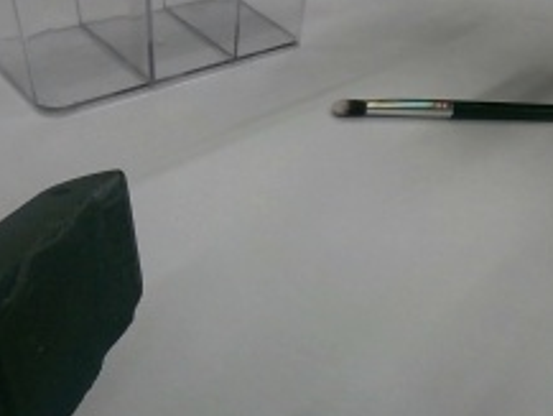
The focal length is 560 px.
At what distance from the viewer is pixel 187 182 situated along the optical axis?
7.59 inches

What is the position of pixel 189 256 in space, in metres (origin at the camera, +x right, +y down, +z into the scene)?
(-0.025, 0.014, 0.168)

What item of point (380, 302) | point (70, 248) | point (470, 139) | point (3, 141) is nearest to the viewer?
point (70, 248)

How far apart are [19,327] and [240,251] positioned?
0.343 ft

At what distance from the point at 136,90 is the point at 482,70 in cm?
17.4

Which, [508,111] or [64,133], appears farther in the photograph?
[508,111]

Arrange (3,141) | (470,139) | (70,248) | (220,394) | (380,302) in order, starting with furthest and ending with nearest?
(470,139)
(3,141)
(380,302)
(220,394)
(70,248)

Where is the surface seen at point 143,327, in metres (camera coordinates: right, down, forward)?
(-0.034, 0.031, 0.148)

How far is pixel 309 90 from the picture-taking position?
0.247 metres

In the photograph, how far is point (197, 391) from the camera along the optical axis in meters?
0.136

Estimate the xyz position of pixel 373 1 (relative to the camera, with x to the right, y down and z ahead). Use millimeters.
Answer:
(59, -125, 332)

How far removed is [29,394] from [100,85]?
0.165 m

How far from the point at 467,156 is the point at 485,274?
0.217ft

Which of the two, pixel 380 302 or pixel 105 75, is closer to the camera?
pixel 380 302

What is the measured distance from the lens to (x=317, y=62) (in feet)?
0.873

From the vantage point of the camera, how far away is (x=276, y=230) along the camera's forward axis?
18.0 cm

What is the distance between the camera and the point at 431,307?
16.1 cm

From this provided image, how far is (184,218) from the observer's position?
0.589 feet

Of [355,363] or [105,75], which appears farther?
[105,75]

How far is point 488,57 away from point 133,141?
19.9cm

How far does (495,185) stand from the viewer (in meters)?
0.210

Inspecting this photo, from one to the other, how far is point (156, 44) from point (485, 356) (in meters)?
0.164

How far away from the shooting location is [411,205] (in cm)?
19.6
